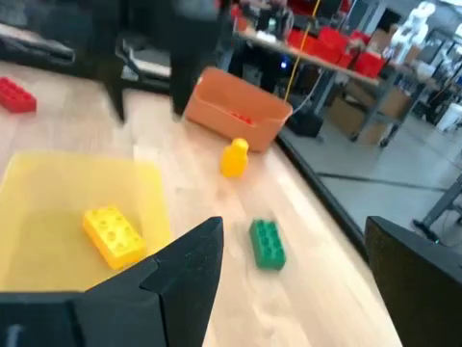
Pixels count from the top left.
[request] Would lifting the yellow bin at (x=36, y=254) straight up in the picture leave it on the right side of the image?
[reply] no
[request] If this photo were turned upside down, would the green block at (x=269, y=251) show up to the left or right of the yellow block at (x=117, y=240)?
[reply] left
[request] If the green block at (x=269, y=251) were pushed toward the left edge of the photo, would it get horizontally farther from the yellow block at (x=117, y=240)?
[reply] no
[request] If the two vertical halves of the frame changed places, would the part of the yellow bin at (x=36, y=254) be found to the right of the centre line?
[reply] yes
